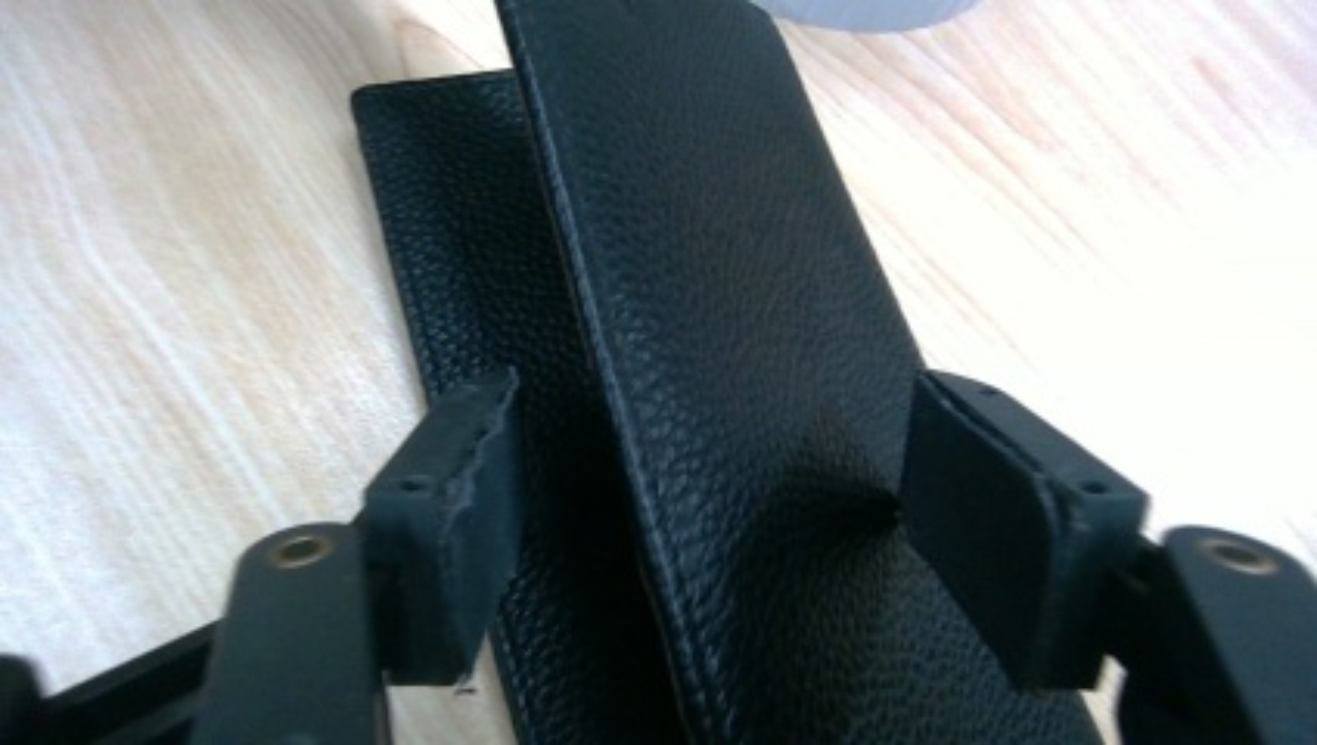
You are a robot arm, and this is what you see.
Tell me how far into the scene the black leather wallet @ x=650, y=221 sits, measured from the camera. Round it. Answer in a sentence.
The camera is 11 centimeters from the black leather wallet @ x=650, y=221.

